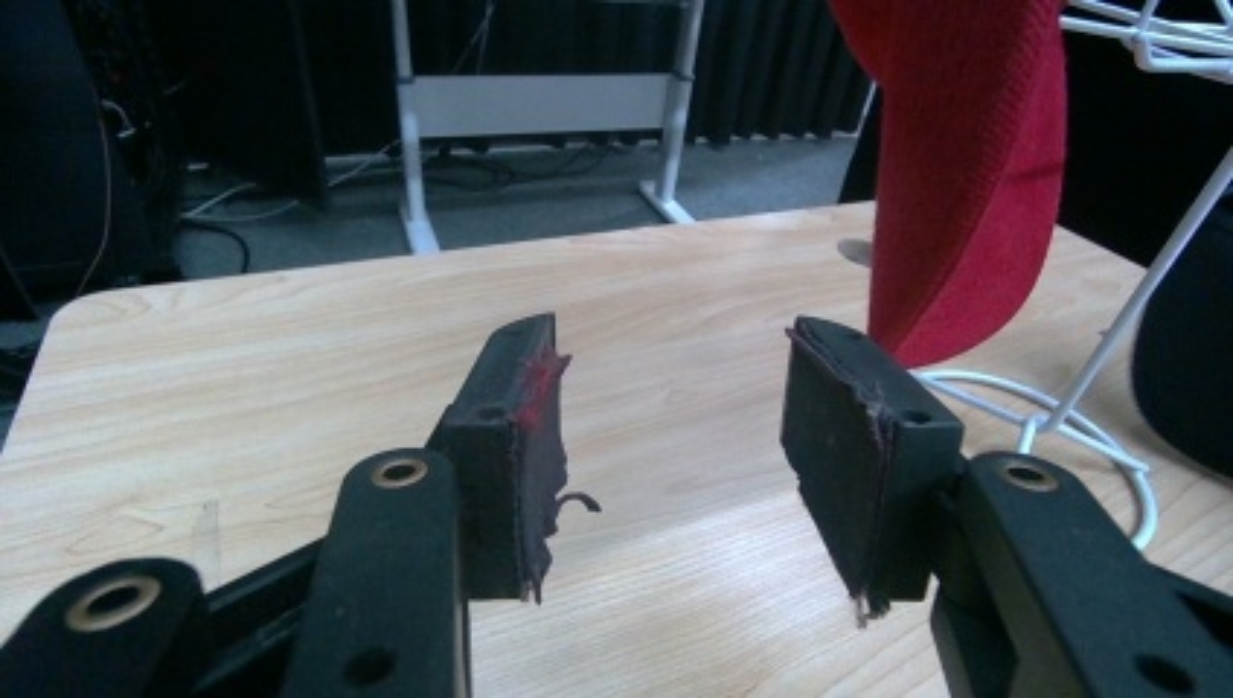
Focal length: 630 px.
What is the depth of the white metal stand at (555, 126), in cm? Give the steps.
Actual span ≈ 75.3 cm
Endpoints: (399, 126), (684, 126)
Span in the image = 684 - 399 = 285 px
Distance from the camera = focal length × actual span / span in the image = 630 × 75.3 / 285 = 166.5 cm
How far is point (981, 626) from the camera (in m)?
0.067
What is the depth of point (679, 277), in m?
0.451
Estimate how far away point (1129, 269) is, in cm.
55.0
